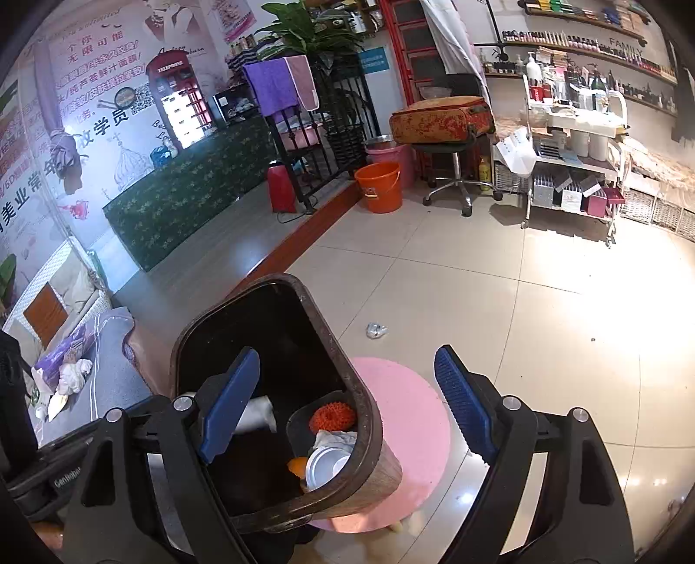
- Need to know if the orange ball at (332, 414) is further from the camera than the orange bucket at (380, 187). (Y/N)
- N.
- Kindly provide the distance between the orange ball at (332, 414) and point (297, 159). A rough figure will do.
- My estimate is 141 cm.
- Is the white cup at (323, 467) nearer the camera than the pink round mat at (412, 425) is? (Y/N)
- Y.
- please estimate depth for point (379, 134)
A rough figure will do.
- Looks like 197 cm.
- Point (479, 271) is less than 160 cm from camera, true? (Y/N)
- Y.
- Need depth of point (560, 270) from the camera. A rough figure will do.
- The camera is 87 cm from point (560, 270).
